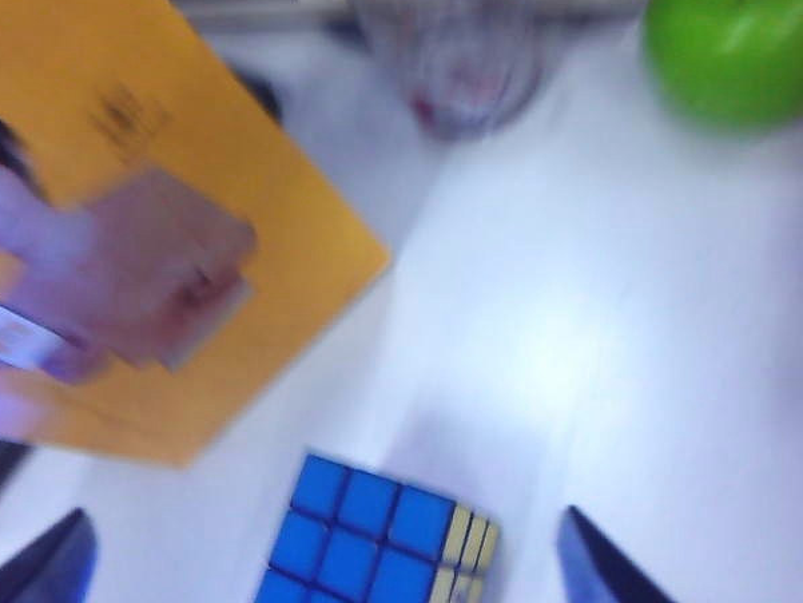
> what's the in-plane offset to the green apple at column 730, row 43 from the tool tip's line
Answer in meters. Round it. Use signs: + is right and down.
0.13, -0.04
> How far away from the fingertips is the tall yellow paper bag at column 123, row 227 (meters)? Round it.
0.14
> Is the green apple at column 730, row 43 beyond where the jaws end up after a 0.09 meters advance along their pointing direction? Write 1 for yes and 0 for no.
1
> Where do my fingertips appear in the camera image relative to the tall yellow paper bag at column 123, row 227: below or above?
below
